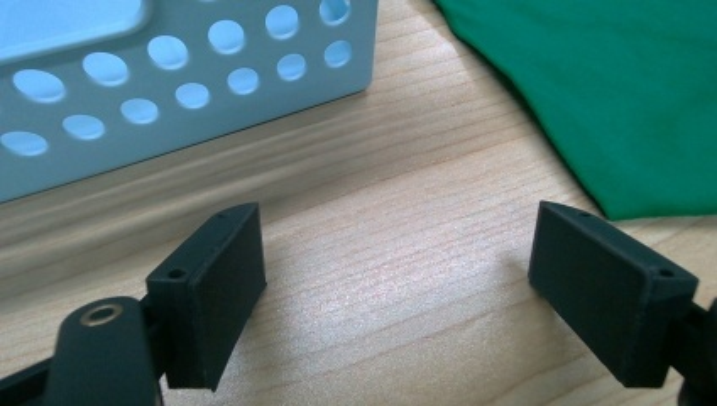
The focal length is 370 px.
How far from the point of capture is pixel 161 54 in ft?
0.30

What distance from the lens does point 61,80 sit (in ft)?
0.29

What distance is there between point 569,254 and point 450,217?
4.3cm

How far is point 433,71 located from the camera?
0.14m

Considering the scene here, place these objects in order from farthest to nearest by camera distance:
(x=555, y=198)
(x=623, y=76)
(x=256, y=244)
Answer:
(x=623, y=76), (x=555, y=198), (x=256, y=244)

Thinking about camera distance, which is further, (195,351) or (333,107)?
(333,107)

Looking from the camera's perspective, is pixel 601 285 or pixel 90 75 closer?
pixel 601 285

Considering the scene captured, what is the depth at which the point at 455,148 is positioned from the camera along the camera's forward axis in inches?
4.96

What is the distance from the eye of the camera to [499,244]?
0.359 feet

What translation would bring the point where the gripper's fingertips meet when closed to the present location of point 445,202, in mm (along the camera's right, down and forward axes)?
(18, -8, 2)

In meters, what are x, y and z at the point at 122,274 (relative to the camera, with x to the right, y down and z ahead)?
(-0.068, 0.021, 0.106)

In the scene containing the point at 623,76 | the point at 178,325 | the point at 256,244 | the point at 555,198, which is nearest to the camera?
the point at 178,325

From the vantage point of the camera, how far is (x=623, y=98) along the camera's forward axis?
0.13 m

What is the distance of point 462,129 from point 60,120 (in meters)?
0.12

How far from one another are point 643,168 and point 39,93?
0.569ft

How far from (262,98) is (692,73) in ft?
0.52

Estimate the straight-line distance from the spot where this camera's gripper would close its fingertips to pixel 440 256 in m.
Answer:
0.02

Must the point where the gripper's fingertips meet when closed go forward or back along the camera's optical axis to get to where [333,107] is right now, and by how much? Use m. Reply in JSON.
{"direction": "forward", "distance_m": 0.021}

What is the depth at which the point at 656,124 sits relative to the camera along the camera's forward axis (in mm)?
127

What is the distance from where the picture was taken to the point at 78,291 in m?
0.10

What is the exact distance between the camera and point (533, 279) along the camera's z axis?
98 millimetres

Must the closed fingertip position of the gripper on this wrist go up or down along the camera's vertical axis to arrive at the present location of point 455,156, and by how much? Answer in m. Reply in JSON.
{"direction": "up", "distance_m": 0.023}

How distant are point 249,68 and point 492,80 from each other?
0.297ft

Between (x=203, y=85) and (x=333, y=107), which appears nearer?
(x=203, y=85)

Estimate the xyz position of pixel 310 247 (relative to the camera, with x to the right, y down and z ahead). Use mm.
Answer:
(-14, 13, 109)

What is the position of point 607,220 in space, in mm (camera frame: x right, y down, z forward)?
(77, 5, 113)

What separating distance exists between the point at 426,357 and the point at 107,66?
10.8cm
